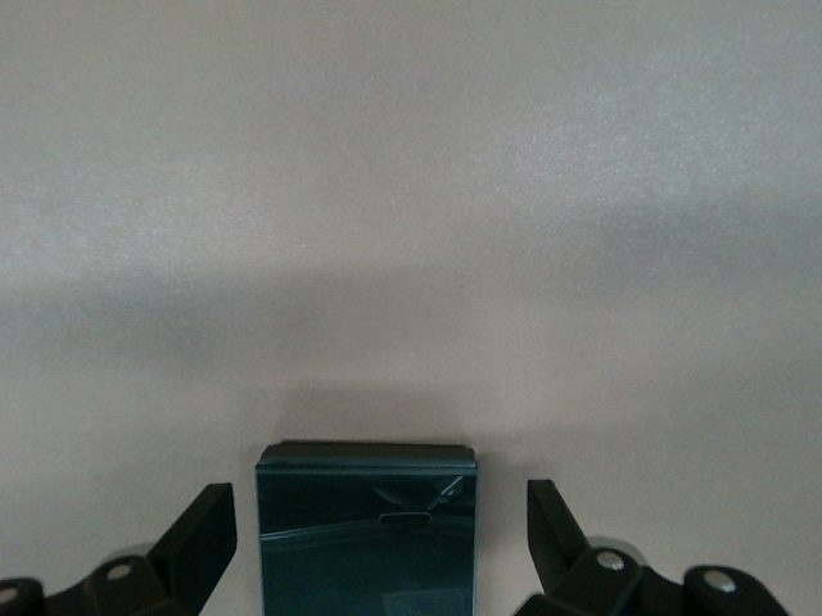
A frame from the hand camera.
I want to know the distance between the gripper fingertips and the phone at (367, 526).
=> Roughly 0.5 in.
